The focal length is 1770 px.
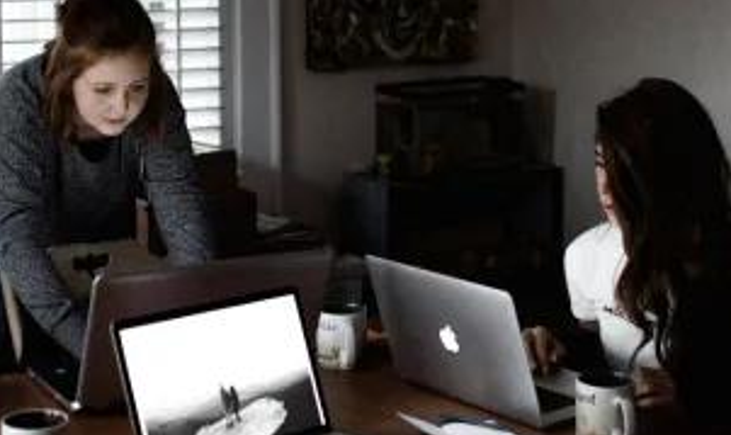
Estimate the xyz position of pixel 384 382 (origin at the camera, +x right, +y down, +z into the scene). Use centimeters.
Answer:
(3, 29, 316)

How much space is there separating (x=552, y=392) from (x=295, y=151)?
87.3 inches

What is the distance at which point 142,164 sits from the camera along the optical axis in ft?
11.5

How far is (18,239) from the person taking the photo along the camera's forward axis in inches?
129

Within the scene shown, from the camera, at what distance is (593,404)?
109 inches

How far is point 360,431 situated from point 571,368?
1.62 ft

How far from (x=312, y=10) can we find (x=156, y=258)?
1820mm

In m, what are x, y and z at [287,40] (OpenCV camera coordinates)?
(-0.22, -0.51, 5.06)

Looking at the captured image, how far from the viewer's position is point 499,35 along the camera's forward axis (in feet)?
17.9

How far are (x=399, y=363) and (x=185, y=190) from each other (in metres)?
0.61

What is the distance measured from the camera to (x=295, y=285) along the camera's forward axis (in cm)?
290

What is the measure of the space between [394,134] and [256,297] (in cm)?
244

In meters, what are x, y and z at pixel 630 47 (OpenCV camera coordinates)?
(0.75, -0.48, 5.06)

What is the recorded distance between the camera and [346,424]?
2.92 m

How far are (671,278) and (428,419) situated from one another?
46cm

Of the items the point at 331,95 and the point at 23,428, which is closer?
the point at 23,428

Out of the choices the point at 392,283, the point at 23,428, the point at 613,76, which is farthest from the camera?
the point at 613,76

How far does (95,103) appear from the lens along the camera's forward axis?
10.9 ft

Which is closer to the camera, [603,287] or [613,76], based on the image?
[603,287]

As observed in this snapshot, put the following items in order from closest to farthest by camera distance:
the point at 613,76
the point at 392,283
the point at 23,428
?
1. the point at 23,428
2. the point at 392,283
3. the point at 613,76

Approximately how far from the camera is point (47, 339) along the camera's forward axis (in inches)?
132

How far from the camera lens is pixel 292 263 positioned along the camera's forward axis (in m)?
2.89
